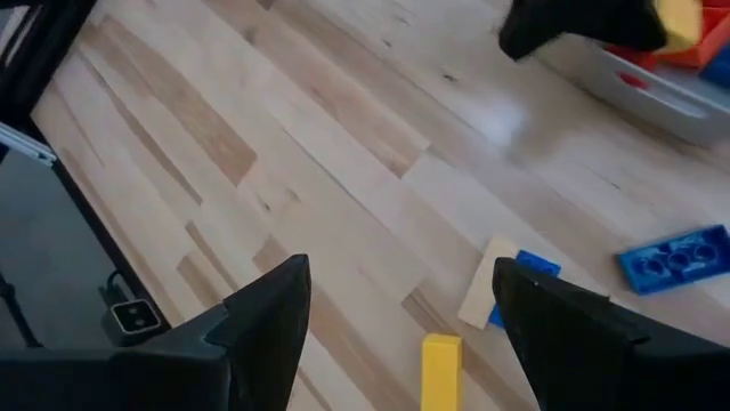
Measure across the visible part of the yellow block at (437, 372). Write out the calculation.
True size: about 3.1 cm
Endpoints: (422, 372), (460, 372)
Size in the image = 460 - 422 = 38 px
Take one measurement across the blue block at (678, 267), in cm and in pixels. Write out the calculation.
True size: about 3.1 cm
Endpoints: (671, 239), (683, 283)
Size in the image = sqrt((683 - 671)^2 + (283 - 239)^2) = 46 px
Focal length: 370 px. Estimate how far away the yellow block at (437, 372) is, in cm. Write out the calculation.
Distance = focal length * true size / size in the image = 370 * 3.1 / 38 = 30.2 cm
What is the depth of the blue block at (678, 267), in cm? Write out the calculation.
Distance = focal length * true size / size in the image = 370 * 3.1 / 46 = 24.9 cm
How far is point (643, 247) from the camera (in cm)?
27.9
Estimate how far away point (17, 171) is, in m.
0.589
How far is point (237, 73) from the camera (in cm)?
44.5
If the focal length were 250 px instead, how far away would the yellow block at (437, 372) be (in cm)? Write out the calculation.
Distance = focal length * true size / size in the image = 250 * 3.1 / 38 = 20.4 cm
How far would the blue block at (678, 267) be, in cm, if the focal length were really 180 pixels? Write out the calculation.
Distance = focal length * true size / size in the image = 180 * 3.1 / 46 = 12.1 cm
